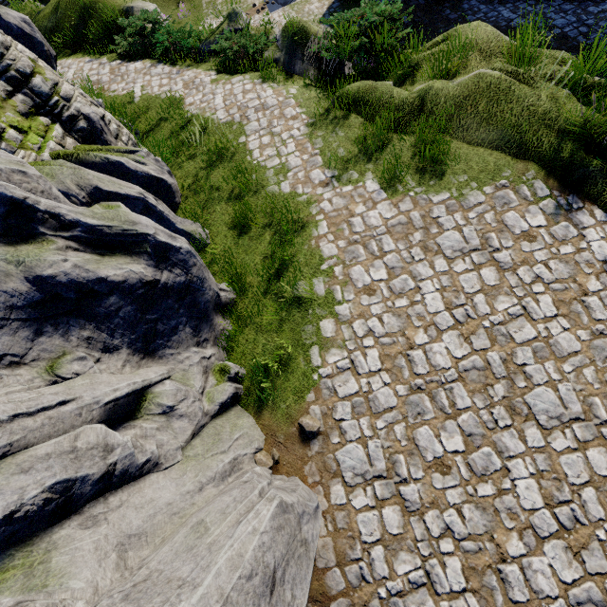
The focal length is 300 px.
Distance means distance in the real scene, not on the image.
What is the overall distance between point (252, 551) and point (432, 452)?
9.39 feet

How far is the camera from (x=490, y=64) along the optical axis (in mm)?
6641

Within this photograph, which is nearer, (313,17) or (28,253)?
(28,253)

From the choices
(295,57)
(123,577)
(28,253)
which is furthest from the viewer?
(295,57)

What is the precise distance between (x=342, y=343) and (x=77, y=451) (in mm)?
3550

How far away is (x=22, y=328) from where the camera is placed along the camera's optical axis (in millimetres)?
2957

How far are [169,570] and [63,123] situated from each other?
804 cm

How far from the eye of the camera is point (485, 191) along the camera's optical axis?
5480mm

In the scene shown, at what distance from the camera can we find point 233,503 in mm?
3035

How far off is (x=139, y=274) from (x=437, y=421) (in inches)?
176

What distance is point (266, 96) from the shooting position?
8.72 m

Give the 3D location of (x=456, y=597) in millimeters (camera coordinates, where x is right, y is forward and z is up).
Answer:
(1906, 3777, -3665)

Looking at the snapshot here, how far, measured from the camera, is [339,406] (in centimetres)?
462

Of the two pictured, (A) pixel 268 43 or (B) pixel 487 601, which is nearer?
(B) pixel 487 601

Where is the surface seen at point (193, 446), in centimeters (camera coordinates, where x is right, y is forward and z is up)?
(-140, 385, -181)

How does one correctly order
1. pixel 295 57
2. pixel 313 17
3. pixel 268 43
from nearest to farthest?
1. pixel 295 57
2. pixel 268 43
3. pixel 313 17

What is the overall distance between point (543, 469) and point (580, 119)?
18.8ft

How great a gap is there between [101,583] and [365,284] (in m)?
4.70

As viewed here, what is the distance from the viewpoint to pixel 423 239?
5.43 metres

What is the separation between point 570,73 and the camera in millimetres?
5809

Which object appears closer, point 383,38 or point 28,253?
point 28,253

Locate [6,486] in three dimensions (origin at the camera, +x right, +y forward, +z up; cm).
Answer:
(-219, 224, -135)

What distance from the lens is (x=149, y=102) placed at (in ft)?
33.8
